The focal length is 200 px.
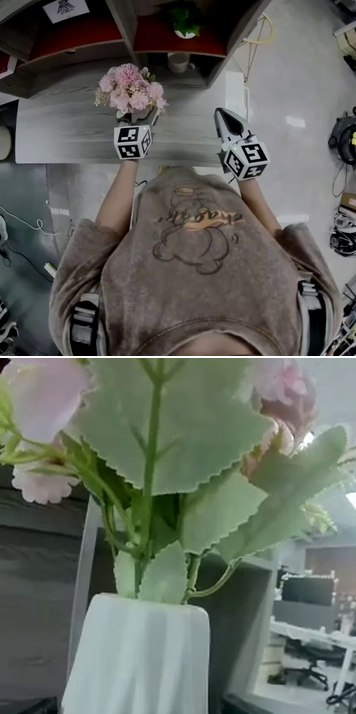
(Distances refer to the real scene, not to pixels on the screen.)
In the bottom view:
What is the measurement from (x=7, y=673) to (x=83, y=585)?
23.1cm

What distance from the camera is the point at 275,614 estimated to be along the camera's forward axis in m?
2.303

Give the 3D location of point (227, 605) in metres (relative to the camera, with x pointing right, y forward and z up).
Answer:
(0.089, 0.338, -0.116)

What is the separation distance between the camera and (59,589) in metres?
0.257

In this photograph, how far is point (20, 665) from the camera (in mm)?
199

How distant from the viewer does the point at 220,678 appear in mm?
292

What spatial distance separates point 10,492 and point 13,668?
0.883ft

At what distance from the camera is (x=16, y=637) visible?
8.20 inches

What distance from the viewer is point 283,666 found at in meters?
2.545

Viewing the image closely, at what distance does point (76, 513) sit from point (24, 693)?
30.1 centimetres

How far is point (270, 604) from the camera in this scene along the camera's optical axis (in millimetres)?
284

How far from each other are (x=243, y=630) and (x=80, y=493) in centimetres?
33.3

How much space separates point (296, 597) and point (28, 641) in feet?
8.495

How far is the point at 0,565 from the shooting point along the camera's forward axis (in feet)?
0.727

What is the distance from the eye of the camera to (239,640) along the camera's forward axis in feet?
0.975

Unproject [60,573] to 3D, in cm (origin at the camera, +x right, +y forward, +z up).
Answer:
(-17.2, 26.3, -4.8)

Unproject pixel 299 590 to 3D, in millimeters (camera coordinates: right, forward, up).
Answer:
(1420, 2181, -546)

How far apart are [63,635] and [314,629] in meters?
2.375
